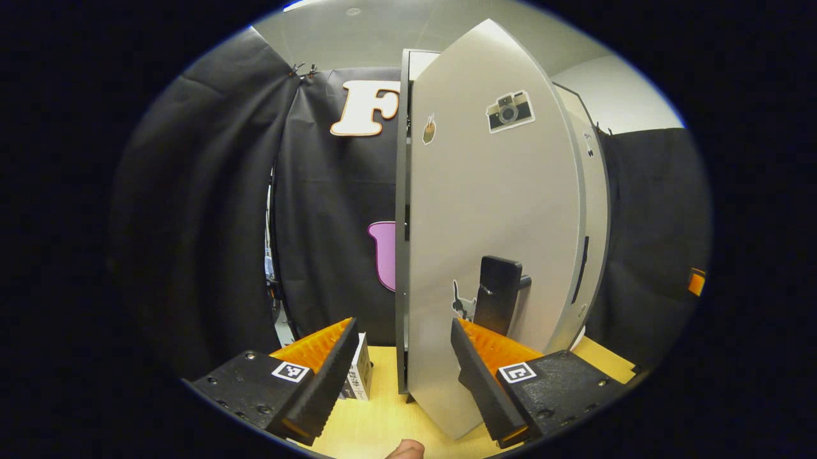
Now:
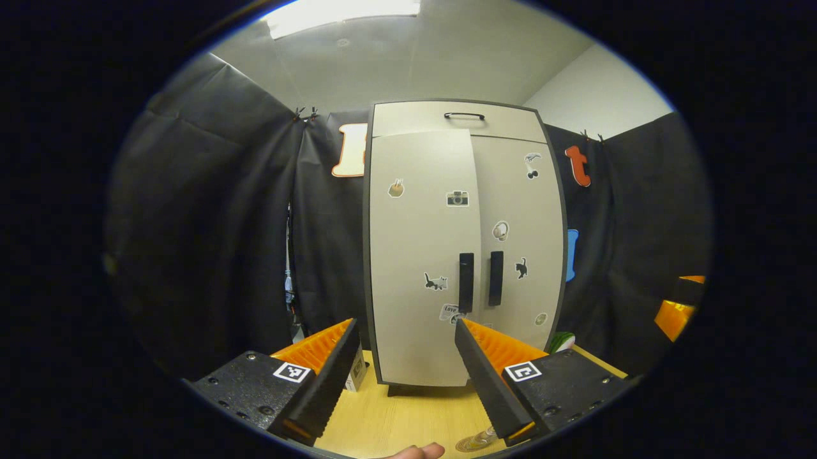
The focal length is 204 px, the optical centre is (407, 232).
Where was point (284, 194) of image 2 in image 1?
[266, 157]
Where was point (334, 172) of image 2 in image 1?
[333, 130]
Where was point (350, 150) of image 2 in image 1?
[353, 107]
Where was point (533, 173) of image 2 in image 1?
[590, 152]
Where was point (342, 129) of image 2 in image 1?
[346, 85]
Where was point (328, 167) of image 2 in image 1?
[325, 126]
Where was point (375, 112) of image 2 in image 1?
[409, 57]
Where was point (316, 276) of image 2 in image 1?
[305, 260]
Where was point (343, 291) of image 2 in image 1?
[338, 278]
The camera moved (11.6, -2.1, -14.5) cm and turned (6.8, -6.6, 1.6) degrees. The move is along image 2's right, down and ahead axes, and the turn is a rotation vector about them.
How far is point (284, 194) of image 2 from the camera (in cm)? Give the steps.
In image 1: (266, 157)
Lens distortion: too large to triangulate
Estimated depth ≈ 71.4 cm
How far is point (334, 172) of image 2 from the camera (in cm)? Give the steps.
In image 1: (333, 130)
Lens distortion: too large to triangulate
Estimated depth ≈ 78.2 cm
